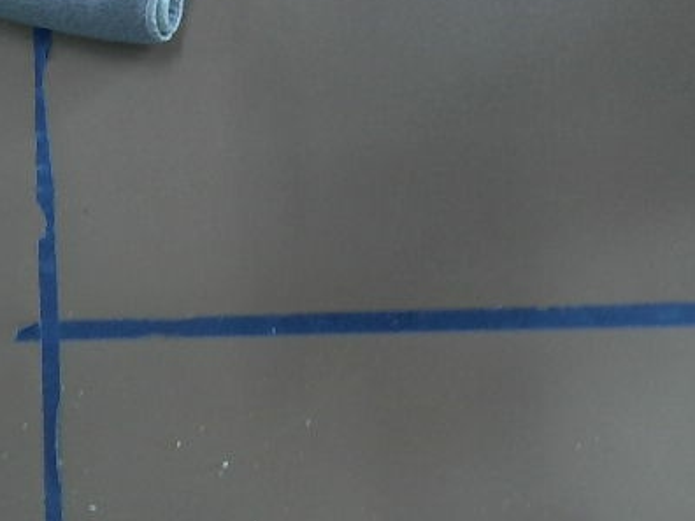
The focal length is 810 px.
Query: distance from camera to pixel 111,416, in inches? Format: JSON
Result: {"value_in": 15.2}
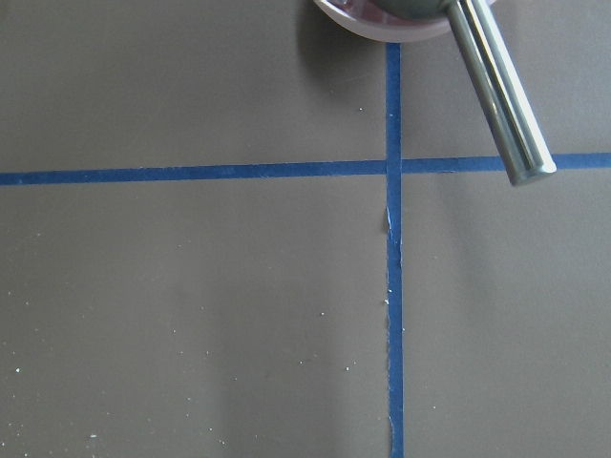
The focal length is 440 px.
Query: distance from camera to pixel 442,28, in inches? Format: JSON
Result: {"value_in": 9.5}
